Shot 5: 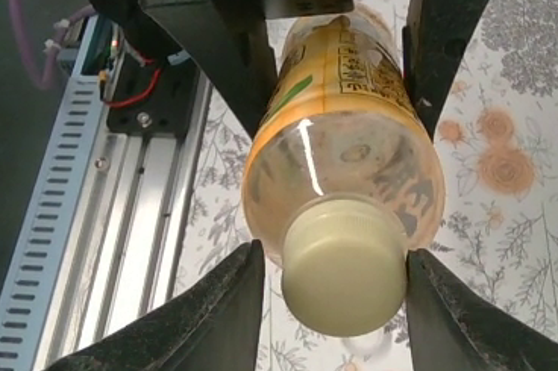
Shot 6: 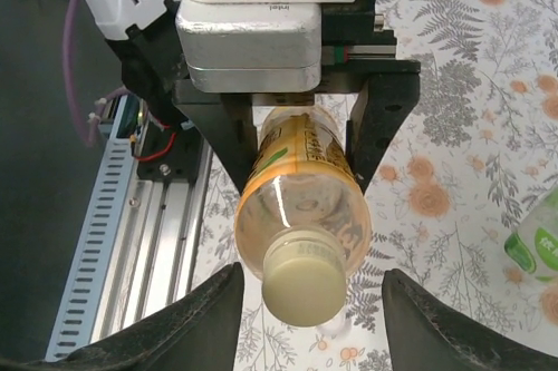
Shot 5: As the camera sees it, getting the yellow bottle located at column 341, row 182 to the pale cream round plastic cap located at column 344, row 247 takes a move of 0.0in to the right, 0.6in down and 0.8in back.
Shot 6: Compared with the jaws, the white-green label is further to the right in the image.
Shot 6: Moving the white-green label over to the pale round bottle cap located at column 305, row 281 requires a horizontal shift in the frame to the left.
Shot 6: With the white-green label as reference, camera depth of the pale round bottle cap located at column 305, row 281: closer.
